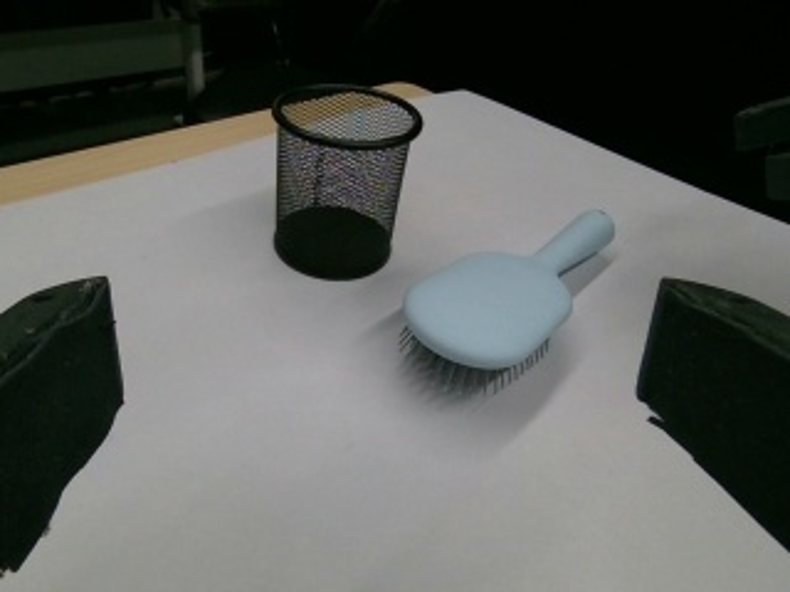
Before I go further, how long is the cup? 12.7 centimeters.
Tell me the width of the cup in the real world. 7.5 centimeters.
Looking at this photo, what's the depth of the brush handle? 37.5 centimeters.
Let me know the depth of the cup. 35.7 centimeters.
